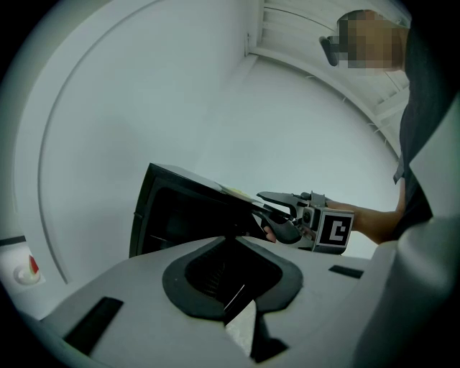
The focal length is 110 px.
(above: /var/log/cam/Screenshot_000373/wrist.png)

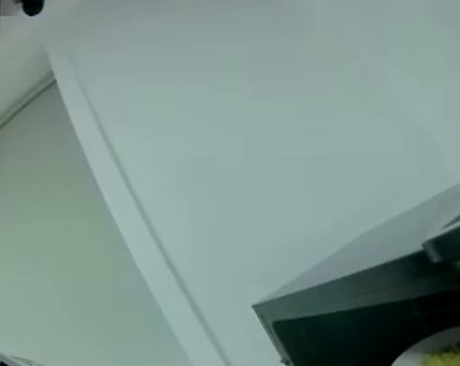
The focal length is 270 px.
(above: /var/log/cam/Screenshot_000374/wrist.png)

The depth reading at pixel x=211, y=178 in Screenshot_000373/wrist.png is 94.8 cm.
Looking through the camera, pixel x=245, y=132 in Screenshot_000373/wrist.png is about 93.4 cm away.
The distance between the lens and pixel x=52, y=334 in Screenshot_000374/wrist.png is 93.8 cm.
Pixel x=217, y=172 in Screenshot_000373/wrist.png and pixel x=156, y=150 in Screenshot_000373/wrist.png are 51.4 cm apart.
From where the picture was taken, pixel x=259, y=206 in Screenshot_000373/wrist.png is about 29.1 cm away.
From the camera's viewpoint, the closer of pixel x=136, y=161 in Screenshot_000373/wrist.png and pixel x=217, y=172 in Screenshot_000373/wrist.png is pixel x=136, y=161 in Screenshot_000373/wrist.png.
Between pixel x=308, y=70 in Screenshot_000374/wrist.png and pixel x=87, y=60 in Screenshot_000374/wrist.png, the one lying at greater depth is pixel x=87, y=60 in Screenshot_000374/wrist.png.
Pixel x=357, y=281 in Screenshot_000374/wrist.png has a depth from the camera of 21.5 cm.
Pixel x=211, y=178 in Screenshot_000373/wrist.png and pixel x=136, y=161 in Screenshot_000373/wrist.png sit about 58.8 cm from each other.
